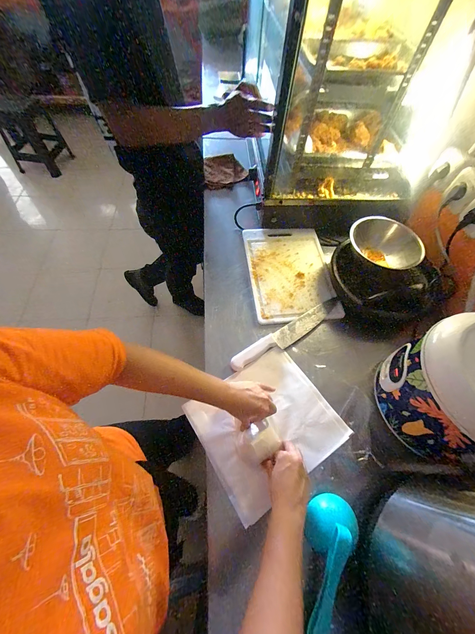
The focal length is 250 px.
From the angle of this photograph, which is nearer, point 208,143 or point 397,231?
point 397,231

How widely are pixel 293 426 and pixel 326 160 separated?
68.0 centimetres

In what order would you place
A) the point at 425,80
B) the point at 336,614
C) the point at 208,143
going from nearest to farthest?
the point at 336,614 → the point at 425,80 → the point at 208,143

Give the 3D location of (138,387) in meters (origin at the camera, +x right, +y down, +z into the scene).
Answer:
(-0.154, 0.110, 0.395)

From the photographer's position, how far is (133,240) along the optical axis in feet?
6.52

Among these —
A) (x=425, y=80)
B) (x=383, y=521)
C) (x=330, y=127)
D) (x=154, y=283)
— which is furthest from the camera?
(x=154, y=283)

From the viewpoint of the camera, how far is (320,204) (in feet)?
2.52

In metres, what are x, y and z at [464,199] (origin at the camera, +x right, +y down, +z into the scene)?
(0.517, -0.268, 0.575)

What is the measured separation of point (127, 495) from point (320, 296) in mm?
616

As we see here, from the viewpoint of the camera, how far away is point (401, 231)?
67.8 centimetres

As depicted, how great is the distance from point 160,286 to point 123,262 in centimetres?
78.9

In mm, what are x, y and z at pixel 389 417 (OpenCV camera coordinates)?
(312, 207, 518)

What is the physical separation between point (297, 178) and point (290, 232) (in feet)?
0.53

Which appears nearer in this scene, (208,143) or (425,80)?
(425,80)

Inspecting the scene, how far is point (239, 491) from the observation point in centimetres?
48.7

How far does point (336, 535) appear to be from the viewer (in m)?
0.42

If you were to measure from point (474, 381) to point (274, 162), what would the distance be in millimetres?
632

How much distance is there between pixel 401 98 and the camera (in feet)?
1.84

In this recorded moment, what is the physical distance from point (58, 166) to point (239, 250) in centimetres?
220.6

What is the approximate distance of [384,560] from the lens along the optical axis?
41.0 cm

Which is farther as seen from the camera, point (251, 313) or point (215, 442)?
point (251, 313)

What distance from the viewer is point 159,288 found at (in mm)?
1518

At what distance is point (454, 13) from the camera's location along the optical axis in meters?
0.46
